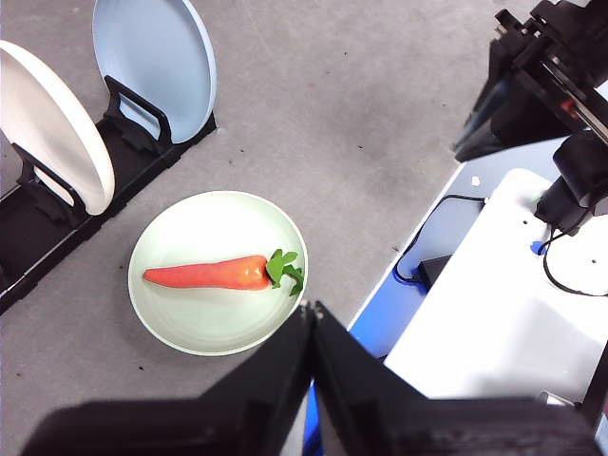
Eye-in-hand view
How far off is the green plate at pixel (218, 321) from whoever took this picture?

around 47.8 cm

What is the depth value of point (250, 197)?

around 51.7 cm

Does point (231, 328) lie beyond 30 cm of the camera? Reply YES or NO.

YES

Estimate the distance that separates point (590, 254) and point (462, 107).

around 27.0 cm

Depth to point (462, 107), please.

around 65.4 cm

What's nearer the camera in this picture, point (342, 124) or point (249, 351)?

point (249, 351)

Compute the depth of point (590, 254) in camera coordinates.

around 54.3 cm

